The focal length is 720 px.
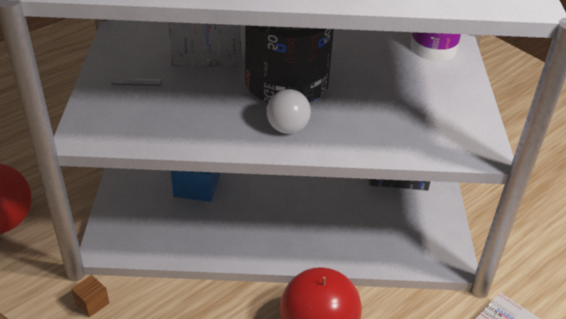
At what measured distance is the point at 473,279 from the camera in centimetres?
78.1

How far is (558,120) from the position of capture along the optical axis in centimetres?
102.4

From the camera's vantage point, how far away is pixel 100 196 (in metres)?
0.86

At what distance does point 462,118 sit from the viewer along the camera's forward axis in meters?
0.74

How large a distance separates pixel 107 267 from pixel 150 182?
5.44 inches

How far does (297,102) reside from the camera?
2.236 ft

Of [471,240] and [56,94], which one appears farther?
[56,94]

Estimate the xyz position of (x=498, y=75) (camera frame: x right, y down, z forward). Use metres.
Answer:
(0.329, -0.128, 1.103)

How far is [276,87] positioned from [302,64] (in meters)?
0.04

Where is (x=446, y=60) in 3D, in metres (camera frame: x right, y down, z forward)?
(0.185, -0.112, 0.814)

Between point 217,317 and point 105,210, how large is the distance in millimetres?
198

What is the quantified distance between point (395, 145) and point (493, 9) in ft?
0.56

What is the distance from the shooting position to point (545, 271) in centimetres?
81.5

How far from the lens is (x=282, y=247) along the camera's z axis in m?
0.81

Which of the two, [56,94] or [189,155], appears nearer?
[189,155]

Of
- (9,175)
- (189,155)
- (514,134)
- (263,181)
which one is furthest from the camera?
(514,134)

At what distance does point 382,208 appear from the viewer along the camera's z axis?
2.829 ft

